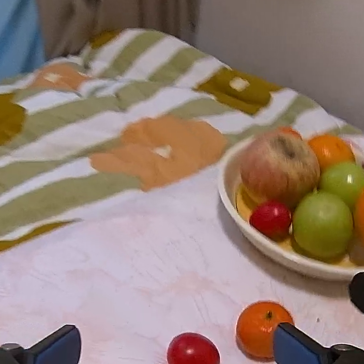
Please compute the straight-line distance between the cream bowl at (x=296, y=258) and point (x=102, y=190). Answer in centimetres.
44.6 centimetres

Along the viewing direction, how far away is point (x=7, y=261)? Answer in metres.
0.284 metres

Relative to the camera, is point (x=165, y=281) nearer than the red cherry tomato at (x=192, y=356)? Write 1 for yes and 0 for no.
0

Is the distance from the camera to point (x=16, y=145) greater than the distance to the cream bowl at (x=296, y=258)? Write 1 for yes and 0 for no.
1

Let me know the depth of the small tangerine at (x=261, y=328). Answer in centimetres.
20.8 centimetres

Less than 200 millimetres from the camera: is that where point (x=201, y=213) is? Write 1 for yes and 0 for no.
0

